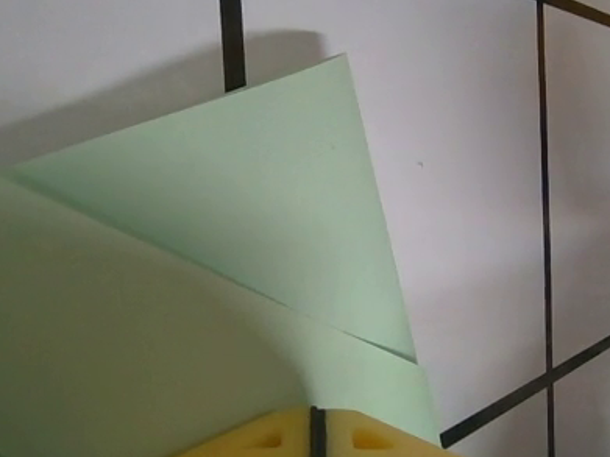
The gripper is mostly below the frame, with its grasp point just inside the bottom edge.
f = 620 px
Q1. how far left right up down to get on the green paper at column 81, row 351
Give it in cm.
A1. left 2.8 / up 2.5

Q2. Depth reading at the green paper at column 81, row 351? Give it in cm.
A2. 7.3

